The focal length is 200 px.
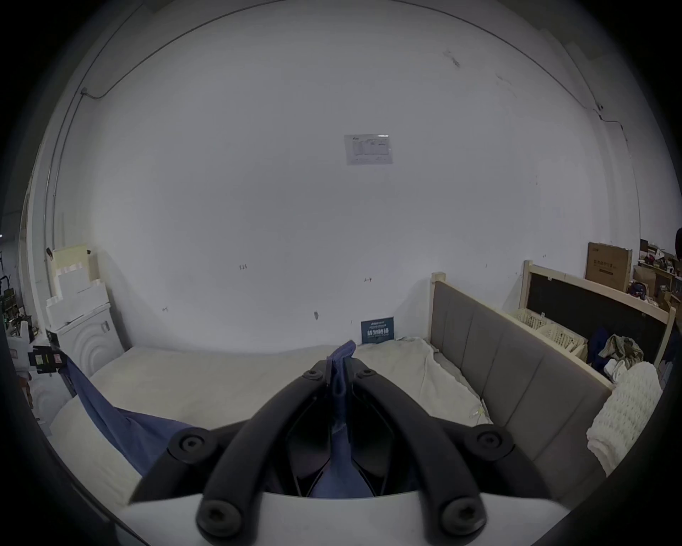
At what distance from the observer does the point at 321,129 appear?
2.691 ft

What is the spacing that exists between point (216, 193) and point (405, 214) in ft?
3.147

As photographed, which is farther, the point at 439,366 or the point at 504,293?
the point at 504,293

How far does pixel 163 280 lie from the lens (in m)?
0.906

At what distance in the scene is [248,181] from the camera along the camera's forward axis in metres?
0.849

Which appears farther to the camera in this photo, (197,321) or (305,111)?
(197,321)

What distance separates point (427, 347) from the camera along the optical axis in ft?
2.749

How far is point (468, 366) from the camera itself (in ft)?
1.908

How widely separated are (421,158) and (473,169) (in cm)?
34.2

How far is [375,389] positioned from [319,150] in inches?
39.57

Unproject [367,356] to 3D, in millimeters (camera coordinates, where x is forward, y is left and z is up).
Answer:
(893, -125, -391)

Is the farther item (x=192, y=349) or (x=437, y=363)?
(x=192, y=349)

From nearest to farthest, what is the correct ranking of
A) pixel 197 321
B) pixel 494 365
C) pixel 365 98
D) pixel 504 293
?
pixel 494 365, pixel 365 98, pixel 197 321, pixel 504 293

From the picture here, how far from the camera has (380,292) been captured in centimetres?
99.8

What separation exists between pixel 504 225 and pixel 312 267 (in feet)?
3.883

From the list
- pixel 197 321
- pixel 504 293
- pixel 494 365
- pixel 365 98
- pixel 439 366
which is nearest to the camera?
pixel 494 365

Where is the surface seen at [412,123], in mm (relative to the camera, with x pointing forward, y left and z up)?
(828, -375, 790)

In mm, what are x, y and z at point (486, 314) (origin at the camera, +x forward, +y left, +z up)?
(530, -463, -132)

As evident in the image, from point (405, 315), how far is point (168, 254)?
1.395 metres

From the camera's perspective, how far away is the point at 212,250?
2.954ft

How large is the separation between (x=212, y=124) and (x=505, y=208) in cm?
178.8

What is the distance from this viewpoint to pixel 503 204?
93.5 centimetres

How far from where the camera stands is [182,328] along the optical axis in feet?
3.171
